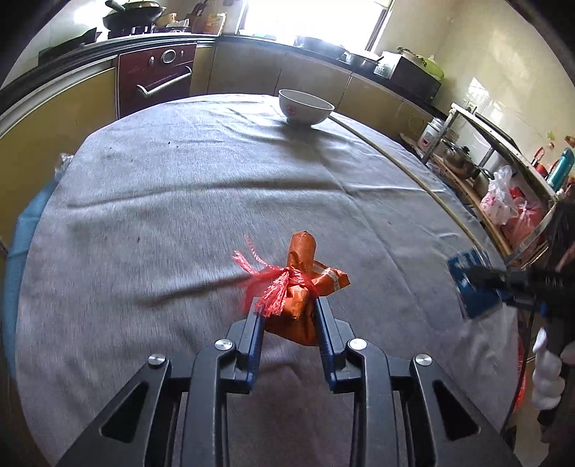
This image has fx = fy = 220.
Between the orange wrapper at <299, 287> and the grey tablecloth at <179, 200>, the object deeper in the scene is the grey tablecloth.
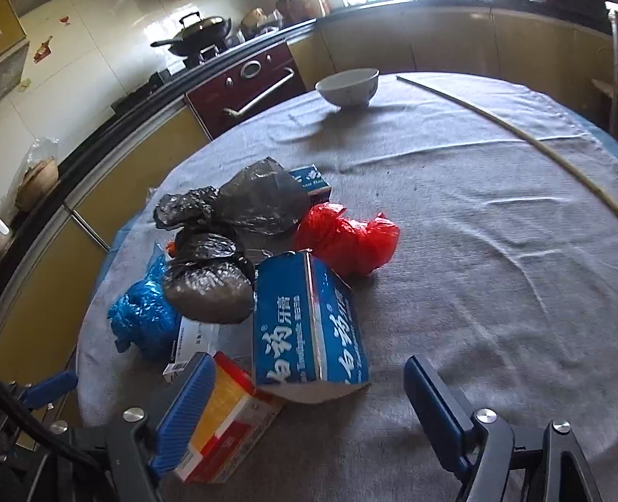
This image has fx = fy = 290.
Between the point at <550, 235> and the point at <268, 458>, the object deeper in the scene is the point at <550, 235>.
